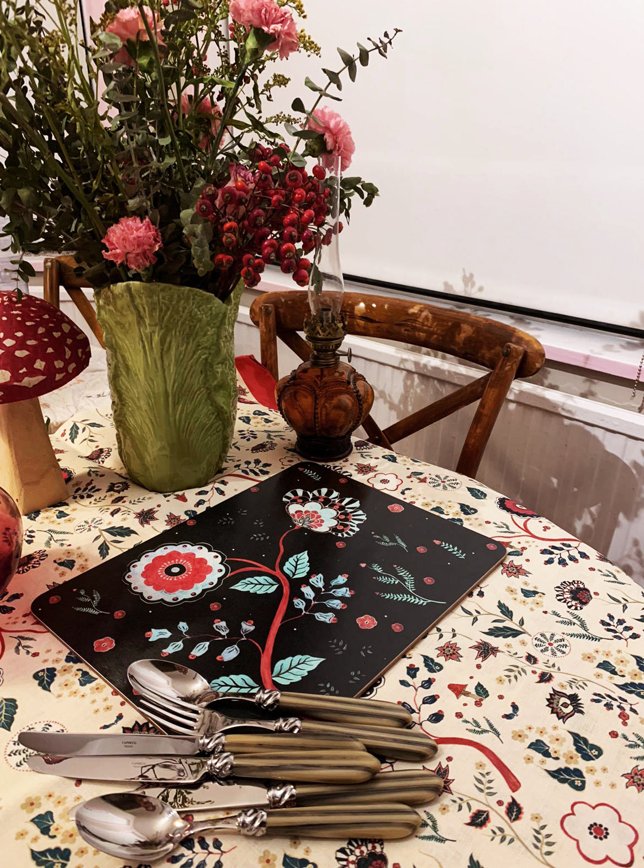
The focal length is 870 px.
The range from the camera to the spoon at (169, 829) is forty-nine centimetres.
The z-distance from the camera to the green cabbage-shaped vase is seventy-seven centimetres.
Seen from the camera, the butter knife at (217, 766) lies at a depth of fifty-two centimetres.
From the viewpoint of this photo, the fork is fifty-five centimetres away.
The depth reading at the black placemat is sixty-eight centimetres.
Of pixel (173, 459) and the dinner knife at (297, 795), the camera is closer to the dinner knife at (297, 795).
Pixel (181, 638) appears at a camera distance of sixty-three centimetres.
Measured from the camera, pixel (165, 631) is sixty-three centimetres away.
